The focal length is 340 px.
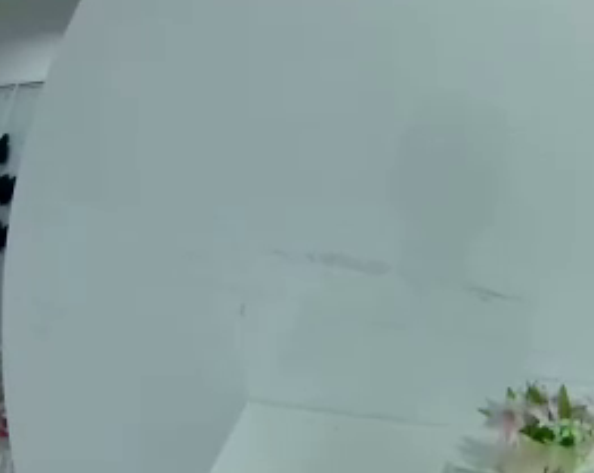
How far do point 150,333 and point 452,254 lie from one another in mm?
592

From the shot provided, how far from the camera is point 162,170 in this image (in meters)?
0.681

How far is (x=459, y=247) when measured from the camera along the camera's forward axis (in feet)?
2.014

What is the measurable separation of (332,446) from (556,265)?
0.586 meters

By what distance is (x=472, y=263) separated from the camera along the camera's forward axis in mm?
607

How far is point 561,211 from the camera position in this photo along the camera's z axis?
1.989ft

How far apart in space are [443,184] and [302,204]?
0.871ft

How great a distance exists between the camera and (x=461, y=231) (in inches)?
24.32

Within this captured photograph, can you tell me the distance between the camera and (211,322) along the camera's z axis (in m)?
0.635

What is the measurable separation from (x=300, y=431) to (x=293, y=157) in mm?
483

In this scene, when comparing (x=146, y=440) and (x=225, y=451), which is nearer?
(x=225, y=451)

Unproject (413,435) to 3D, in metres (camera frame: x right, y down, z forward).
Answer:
(0.198, 0.351, 0.511)

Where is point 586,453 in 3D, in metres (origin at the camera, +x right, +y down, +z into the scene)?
(0.377, 0.269, 0.280)

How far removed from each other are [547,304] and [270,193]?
0.598 meters

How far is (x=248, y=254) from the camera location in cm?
64.5

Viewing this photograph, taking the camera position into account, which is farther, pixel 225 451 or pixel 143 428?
pixel 143 428

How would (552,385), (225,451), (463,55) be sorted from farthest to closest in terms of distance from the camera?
(463,55)
(552,385)
(225,451)

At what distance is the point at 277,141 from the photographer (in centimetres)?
66.8

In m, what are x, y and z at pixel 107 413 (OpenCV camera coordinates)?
(-0.407, 0.325, 0.631)

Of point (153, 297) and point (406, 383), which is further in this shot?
point (153, 297)

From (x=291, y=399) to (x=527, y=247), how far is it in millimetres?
566

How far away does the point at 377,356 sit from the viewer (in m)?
0.599

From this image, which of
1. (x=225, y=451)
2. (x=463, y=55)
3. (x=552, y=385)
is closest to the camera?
(x=225, y=451)
